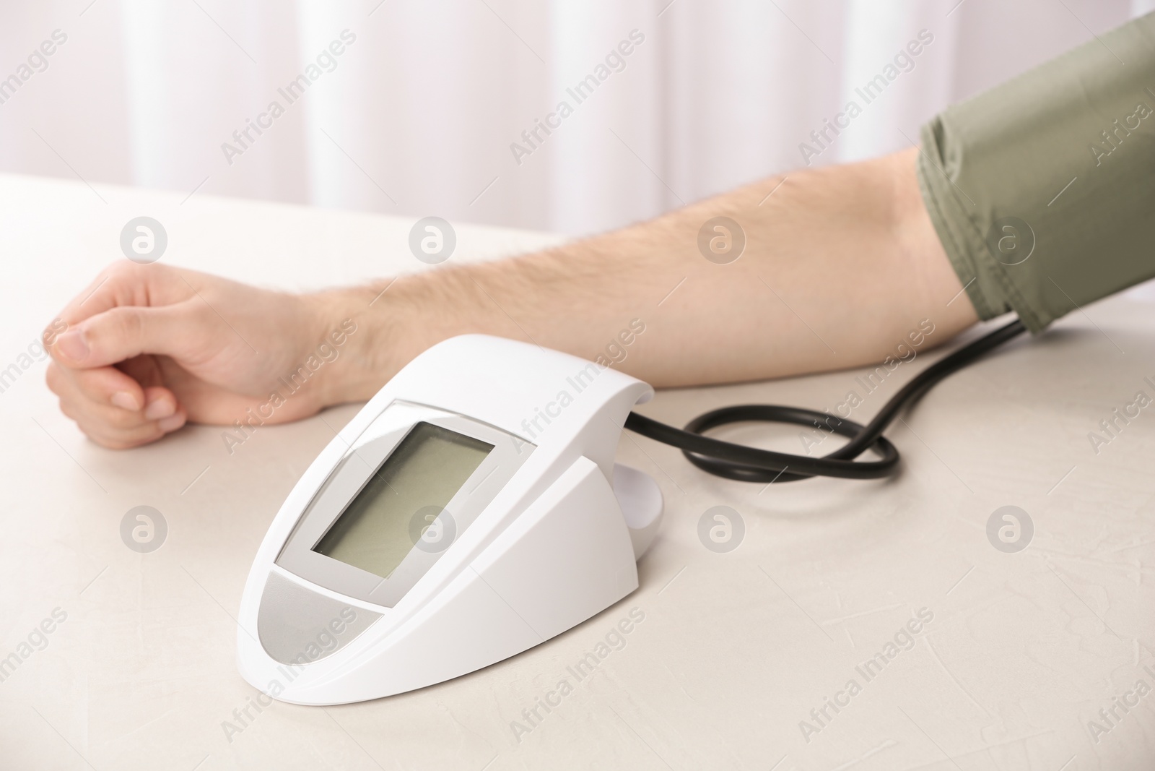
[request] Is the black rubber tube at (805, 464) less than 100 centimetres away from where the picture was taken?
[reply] Yes
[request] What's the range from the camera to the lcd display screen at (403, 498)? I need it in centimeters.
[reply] Roughly 40.3 centimetres
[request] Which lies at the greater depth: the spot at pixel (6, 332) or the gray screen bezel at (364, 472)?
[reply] The spot at pixel (6, 332)
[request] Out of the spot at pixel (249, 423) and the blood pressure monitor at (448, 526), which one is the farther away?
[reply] The spot at pixel (249, 423)
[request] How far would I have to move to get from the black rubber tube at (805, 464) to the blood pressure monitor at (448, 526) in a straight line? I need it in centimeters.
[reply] Roughly 12.7 centimetres
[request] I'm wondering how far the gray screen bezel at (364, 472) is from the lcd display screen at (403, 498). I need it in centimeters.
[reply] Roughly 1.9 centimetres
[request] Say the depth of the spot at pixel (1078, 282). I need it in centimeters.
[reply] Roughly 52.0 centimetres
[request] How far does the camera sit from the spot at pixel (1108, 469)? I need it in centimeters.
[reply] Roughly 46.2 centimetres
